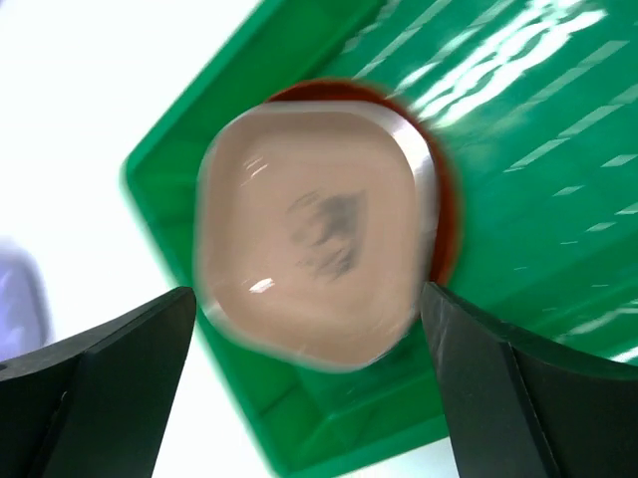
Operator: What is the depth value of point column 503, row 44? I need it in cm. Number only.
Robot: 21
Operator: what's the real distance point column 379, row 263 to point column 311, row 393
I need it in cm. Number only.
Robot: 12
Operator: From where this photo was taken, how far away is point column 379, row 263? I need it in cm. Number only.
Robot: 23
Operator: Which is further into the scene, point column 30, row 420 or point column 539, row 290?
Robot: point column 539, row 290
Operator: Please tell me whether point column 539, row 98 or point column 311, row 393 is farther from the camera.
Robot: point column 311, row 393
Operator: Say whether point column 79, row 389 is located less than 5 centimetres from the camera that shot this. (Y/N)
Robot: N.
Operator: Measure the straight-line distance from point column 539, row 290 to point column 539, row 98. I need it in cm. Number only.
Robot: 10
